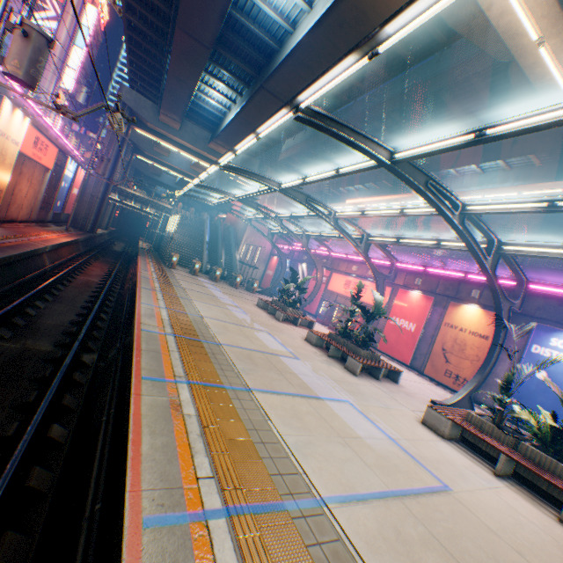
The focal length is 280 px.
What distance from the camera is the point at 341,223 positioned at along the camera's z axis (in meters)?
43.7

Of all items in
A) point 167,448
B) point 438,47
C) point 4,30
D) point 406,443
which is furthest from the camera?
point 438,47

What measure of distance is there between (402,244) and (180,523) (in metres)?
14.6

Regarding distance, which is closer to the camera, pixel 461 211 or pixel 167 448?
pixel 167 448

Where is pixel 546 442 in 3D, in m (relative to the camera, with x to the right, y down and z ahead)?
(6.64, 4.02, 7.05)

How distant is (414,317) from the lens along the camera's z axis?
56.7 feet

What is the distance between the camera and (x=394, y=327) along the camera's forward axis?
18.3m

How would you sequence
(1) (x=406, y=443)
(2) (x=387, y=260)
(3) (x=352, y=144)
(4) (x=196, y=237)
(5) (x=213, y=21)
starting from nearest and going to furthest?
(1) (x=406, y=443)
(3) (x=352, y=144)
(5) (x=213, y=21)
(2) (x=387, y=260)
(4) (x=196, y=237)

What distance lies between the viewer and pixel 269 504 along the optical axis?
3.59 metres

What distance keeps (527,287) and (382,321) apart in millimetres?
8475

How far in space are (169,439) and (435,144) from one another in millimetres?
8056

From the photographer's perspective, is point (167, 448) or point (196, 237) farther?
point (196, 237)

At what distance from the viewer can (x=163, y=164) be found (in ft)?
147

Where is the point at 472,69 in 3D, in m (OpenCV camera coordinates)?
(9.60, -10.61, 14.12)

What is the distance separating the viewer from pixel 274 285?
102 ft

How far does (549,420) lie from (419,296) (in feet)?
37.6

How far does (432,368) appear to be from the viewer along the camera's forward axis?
50.9ft

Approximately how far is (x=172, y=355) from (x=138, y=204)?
3551cm

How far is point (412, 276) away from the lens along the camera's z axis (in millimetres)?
18422

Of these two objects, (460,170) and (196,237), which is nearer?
(460,170)

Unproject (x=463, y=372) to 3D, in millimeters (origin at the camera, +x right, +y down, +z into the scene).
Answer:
(9145, 4584, 14172)

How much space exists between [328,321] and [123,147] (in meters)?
28.4

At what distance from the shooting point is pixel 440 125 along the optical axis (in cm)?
1833
